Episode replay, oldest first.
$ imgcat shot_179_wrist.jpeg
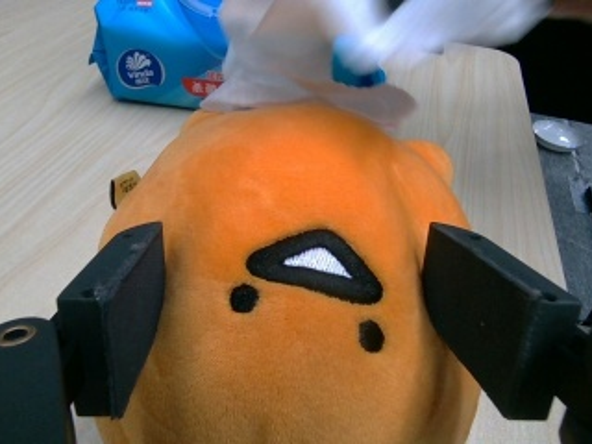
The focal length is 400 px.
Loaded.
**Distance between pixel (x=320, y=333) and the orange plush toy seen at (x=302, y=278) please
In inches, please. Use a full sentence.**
Going straight from pixel (x=320, y=333) to the orange plush toy seen at (x=302, y=278) covers 0.5 inches.

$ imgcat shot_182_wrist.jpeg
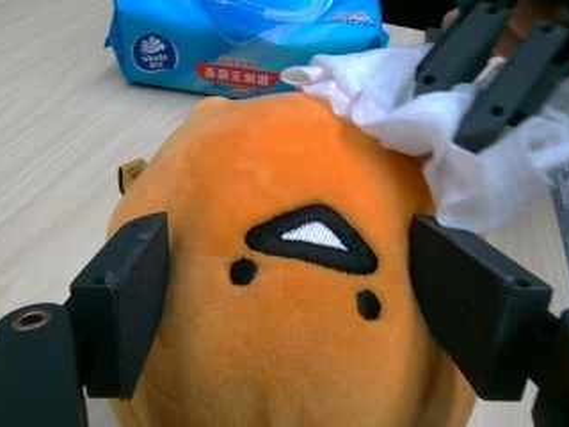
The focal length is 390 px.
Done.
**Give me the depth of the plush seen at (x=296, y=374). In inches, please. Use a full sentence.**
The plush seen at (x=296, y=374) has a depth from the camera of 3.0 inches.

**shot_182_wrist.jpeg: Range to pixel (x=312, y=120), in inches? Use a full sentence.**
Pixel (x=312, y=120) sits 3.9 inches from the camera.

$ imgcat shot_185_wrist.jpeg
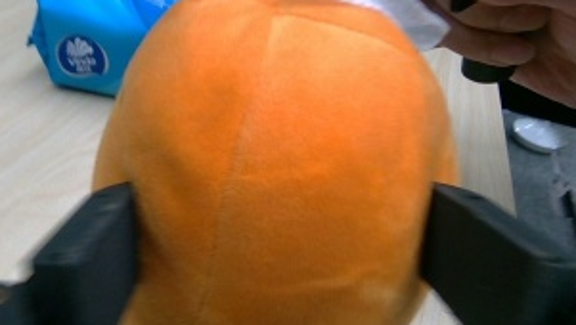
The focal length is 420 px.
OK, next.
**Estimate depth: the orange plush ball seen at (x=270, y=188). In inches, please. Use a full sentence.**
The orange plush ball seen at (x=270, y=188) lies at roughly 3.0 inches from the camera.

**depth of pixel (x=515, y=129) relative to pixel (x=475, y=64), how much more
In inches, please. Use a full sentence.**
In this image, pixel (x=515, y=129) is behind pixel (x=475, y=64) by roughly 52.2 inches.

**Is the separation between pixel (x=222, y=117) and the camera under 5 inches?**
yes

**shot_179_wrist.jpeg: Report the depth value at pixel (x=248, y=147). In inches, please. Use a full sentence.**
From the lens, pixel (x=248, y=147) is about 3.8 inches away.

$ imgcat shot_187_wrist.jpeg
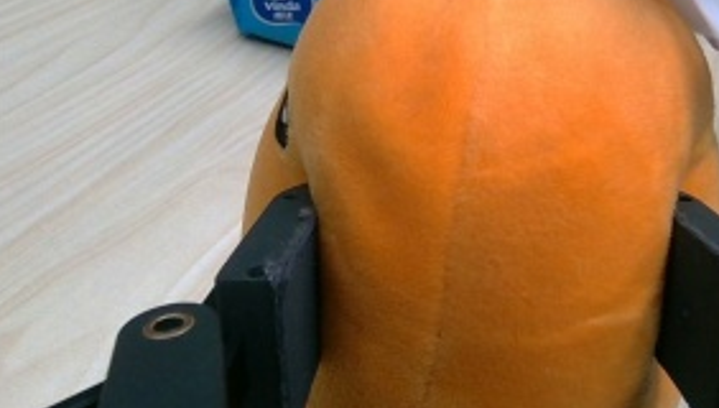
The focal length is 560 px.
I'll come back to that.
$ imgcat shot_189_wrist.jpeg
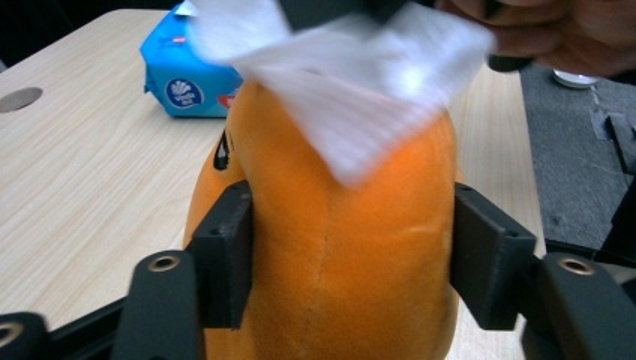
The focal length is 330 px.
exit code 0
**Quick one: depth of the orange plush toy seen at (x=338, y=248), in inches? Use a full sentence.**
The depth of the orange plush toy seen at (x=338, y=248) is 2.9 inches.

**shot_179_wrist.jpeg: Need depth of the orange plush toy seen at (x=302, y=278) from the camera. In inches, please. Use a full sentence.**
The orange plush toy seen at (x=302, y=278) lies at roughly 3.4 inches from the camera.

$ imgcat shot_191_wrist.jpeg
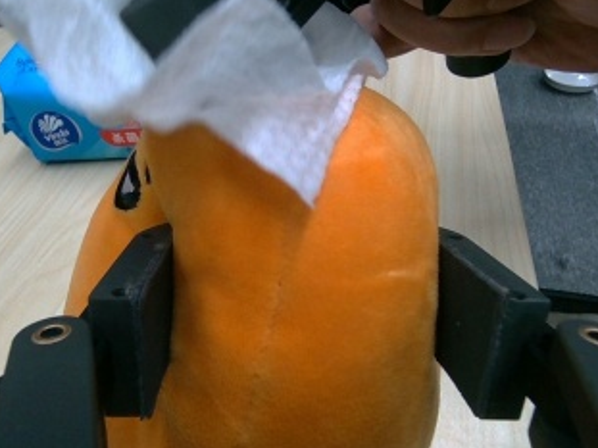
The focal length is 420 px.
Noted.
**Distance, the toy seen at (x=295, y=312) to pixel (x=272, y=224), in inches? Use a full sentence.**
The direct distance between the toy seen at (x=295, y=312) and pixel (x=272, y=224) works out to 0.6 inches.

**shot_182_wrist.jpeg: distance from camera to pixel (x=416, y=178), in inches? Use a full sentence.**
The distance from the camera to pixel (x=416, y=178) comes out to 3.9 inches.

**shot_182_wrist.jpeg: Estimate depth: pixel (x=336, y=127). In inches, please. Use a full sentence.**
From the lens, pixel (x=336, y=127) is about 3.8 inches away.

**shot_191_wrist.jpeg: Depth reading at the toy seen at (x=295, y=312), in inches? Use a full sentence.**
The picture puts the toy seen at (x=295, y=312) at a depth of 2.8 inches.

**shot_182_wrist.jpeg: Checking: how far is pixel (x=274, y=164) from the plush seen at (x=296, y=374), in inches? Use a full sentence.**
The plush seen at (x=296, y=374) lies at a distance from pixel (x=274, y=164) of about 1.8 inches.

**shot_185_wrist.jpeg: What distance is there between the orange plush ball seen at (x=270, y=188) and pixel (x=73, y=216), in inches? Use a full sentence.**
Pixel (x=73, y=216) lies at a distance from the orange plush ball seen at (x=270, y=188) of about 1.4 inches.

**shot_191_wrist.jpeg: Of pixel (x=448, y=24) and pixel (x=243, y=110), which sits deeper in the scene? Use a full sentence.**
Of pixel (x=448, y=24) and pixel (x=243, y=110), the more distant from the viewpoint is pixel (x=448, y=24).

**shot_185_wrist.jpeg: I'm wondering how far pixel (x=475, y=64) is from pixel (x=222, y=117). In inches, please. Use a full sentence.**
distance from pixel (x=222, y=117) to pixel (x=475, y=64) is roughly 6.4 inches

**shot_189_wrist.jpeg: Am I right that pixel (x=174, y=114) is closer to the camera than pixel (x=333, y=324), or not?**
no

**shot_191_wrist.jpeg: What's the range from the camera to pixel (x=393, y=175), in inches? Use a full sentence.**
The depth at pixel (x=393, y=175) is 3.0 inches.

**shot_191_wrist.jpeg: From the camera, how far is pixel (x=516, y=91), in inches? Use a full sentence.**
Seen from the camera, pixel (x=516, y=91) lies at a depth of 56.5 inches.

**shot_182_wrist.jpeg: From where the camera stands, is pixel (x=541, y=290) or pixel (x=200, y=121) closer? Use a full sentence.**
Of pixel (x=541, y=290) and pixel (x=200, y=121), the lower depth value goes to pixel (x=541, y=290).

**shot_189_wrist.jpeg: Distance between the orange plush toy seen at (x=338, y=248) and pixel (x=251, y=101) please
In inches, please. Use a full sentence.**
The vector from the orange plush toy seen at (x=338, y=248) to pixel (x=251, y=101) has a length of 1.7 inches.

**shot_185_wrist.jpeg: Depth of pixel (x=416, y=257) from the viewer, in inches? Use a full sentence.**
The range from the camera to pixel (x=416, y=257) is 3.7 inches.

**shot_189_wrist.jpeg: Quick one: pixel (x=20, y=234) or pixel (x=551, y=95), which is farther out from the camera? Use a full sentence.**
Between pixel (x=551, y=95) and pixel (x=20, y=234), the greater distance from the camera belongs to pixel (x=551, y=95).

